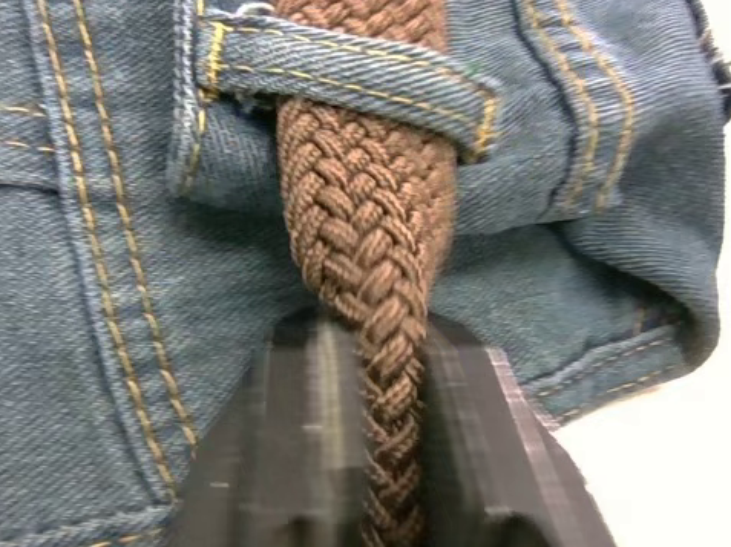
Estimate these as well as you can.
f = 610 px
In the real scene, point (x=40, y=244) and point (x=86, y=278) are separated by 0.8 centimeters, point to point.
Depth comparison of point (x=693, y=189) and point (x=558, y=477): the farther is point (x=693, y=189).
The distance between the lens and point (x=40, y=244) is 8.3 centimeters.
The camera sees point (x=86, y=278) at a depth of 8.5 centimeters.
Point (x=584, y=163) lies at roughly 10.9 centimeters from the camera.
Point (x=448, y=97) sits 8.3 centimeters from the camera.
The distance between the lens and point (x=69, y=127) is 8.8 centimeters.
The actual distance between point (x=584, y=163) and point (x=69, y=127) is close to 8.5 centimeters.
